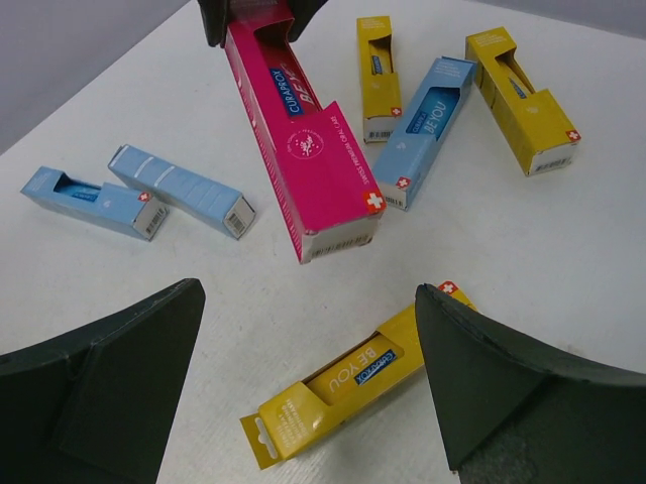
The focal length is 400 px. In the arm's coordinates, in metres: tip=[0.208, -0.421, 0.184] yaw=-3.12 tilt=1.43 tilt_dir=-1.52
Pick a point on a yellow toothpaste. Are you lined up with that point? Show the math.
Yellow toothpaste: at (317, 403)
Where the gripper would land, going straight down: (351, 377)
Error right in the picture ≈ -0.021 m
Error up in the picture ≈ -0.019 m
Picture right, in the arm's axes = (cos(yaw), sin(yaw)) = (cos(-3.12), sin(-3.12)) = (-1.000, -0.022)
Picture up, in the arm's axes = (-sin(yaw), cos(yaw)) = (0.022, -1.000)
Move = error right · picture right + error up · picture up = -0.021 · (-1.000, -0.022) + (-0.019) · (0.022, -1.000) = (0.021, 0.019) m
New position = tip + move = (0.208, -0.421) + (0.021, 0.019) = (0.229, -0.402) m
Length of the move = √(0.021² + 0.019²) = 0.028 m
Lined up (within 0.02 m)? 0.028 ≥ 0.02, so no
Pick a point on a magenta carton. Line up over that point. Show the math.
Magenta carton: at (330, 201)
Where the gripper would land, going straight down: (351, 377)
Error right in the picture ≈ 0.010 m (as if seen from straight overhead; perspective puts the point's pixel left of the landing spot)
Error up in the picture ≈ 0.037 m
Picture right, in the arm's axes = (cos(yaw), sin(yaw)) = (cos(-3.12), sin(-3.12)) = (-1.000, -0.022)
Picture up, in the arm's axes = (-sin(yaw), cos(yaw)) = (0.022, -1.000)
Move = error right · picture right + error up · picture up = 0.010 · (-1.000, -0.022) + 0.037 · (0.022, -1.000) = (-0.009, -0.037) m
New position = tip + move = (0.208, -0.421) + (-0.009, -0.037) = (0.199, -0.458) m
Length of the move = √((-0.009)² + (-0.037)²) = 0.038 m
Lined up already (within 0.02 m)? 0.038 ≥ 0.02, so no
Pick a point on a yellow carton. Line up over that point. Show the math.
Yellow carton: at (541, 136)
Where the gripper would land, going straight down: (351, 377)
Error right in the picture ≈ 0.161 m
Error up in the picture ≈ 0.180 m
Picture right, in the arm's axes = (cos(yaw), sin(yaw)) = (cos(-3.12), sin(-3.12)) = (-1.000, -0.022)
Picture up, in the arm's axes = (-sin(yaw), cos(yaw)) = (0.022, -1.000)
Move = error right · picture right + error up · picture up = 0.161 · (-1.000, -0.022) + 0.180 · (0.022, -1.000) = (-0.157, -0.184) m
New position = tip + move = (0.208, -0.421) + (-0.157, -0.184) = (0.051, -0.605) m
Length of the move = √((-0.157)² + (-0.184)²) = 0.242 m
Lined up already (within 0.02 m)? 0.242 ≥ 0.02, so no
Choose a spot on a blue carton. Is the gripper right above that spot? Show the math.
Blue carton: at (405, 161)
Where the gripper would land, going straight down: (351, 377)
Error right in the picture ≈ 0.052 m
Error up in the picture ≈ 0.171 m
Picture right, in the arm's axes = (cos(yaw), sin(yaw)) = (cos(-3.12), sin(-3.12)) = (-1.000, -0.022)
Picture up, in the arm's axes = (-sin(yaw), cos(yaw)) = (0.022, -1.000)
Move = error right · picture right + error up · picture up = 0.052 · (-1.000, -0.022) + 0.171 · (0.022, -1.000) = (-0.048, -0.172) m
New position = tip + move = (0.208, -0.421) + (-0.048, -0.172) = (0.160, -0.593) m
Length of the move = √((-0.048)² + (-0.172)²) = 0.179 m
Lined up (within 0.02 m)? 0.179 ≥ 0.02, so no
